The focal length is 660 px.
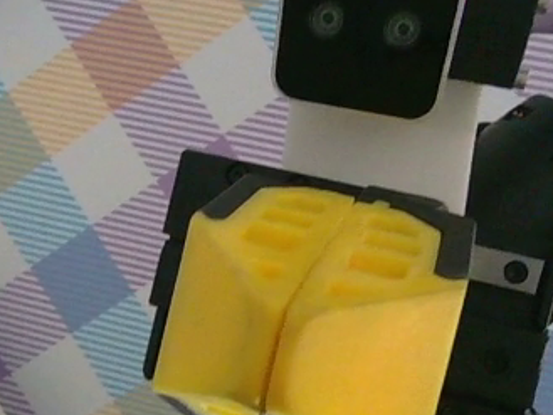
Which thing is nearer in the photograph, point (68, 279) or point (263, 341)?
point (263, 341)

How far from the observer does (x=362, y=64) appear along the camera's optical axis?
0.542 ft

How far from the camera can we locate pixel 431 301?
10.5 cm

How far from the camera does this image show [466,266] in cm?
11.9

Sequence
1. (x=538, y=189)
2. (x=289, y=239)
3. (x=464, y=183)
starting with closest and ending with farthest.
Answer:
1. (x=289, y=239)
2. (x=464, y=183)
3. (x=538, y=189)

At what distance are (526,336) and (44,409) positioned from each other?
2.229 feet

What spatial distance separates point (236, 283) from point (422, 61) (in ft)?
0.283

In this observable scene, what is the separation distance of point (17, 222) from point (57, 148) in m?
0.096

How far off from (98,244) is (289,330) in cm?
66.2

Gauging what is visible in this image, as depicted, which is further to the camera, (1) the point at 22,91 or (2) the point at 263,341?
(1) the point at 22,91

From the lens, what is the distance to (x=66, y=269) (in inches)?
28.58

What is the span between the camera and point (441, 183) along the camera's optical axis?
0.175 meters

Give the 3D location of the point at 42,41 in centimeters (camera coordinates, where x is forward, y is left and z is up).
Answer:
(73.2, 25.8, 18.3)

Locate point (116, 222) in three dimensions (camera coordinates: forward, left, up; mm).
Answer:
(722, 176, -17)

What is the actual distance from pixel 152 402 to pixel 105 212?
218 mm

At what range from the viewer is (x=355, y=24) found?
0.163 m

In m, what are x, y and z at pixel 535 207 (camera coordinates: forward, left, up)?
(0.231, -0.088, 0.000)

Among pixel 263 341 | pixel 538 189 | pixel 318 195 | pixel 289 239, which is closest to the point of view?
pixel 263 341

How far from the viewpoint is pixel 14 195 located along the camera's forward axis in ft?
2.405

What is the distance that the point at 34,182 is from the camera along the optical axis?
731 millimetres

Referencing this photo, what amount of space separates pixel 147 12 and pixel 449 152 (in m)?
0.610

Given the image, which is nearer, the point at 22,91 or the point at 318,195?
the point at 318,195

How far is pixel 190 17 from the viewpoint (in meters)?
0.718
